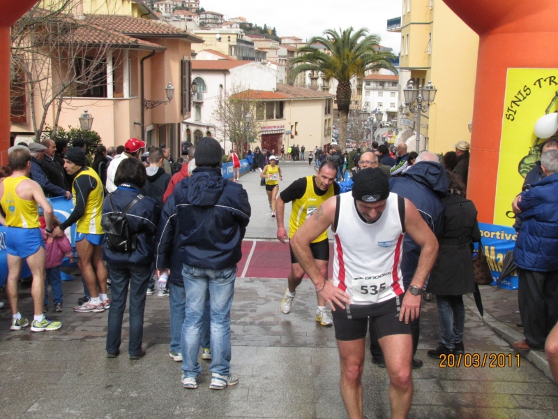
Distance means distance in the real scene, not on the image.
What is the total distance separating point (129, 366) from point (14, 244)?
183 cm

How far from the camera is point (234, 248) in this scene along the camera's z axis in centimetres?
476

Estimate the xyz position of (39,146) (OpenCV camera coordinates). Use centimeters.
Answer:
(-322, -84, 845)

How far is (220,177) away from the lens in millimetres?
4801

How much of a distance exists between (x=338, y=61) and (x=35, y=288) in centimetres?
3471

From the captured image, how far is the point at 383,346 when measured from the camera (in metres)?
3.86

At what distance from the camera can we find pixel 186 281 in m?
4.80

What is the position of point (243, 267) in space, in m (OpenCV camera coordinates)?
(-0.54, 0.89, 9.62)

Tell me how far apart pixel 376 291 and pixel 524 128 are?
192 inches

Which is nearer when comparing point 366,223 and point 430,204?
point 366,223

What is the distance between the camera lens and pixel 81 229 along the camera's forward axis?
266 inches

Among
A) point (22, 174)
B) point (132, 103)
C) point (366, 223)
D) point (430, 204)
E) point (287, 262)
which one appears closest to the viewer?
point (366, 223)

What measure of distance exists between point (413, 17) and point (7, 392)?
29702 millimetres

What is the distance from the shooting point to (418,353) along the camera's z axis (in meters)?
5.66

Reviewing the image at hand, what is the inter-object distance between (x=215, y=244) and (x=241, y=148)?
169 feet

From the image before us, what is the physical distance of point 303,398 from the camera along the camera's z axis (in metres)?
4.67

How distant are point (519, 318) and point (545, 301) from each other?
1.26 m

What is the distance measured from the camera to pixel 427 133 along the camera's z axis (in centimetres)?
2875

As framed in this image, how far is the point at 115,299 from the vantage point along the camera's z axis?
212 inches

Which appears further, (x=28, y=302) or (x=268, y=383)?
(x=28, y=302)

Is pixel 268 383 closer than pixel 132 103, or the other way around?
pixel 268 383

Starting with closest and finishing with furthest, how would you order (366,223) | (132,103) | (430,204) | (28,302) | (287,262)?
(366,223), (430,204), (28,302), (287,262), (132,103)

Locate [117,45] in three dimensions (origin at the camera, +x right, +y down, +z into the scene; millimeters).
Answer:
(-6089, -6168, 23703)
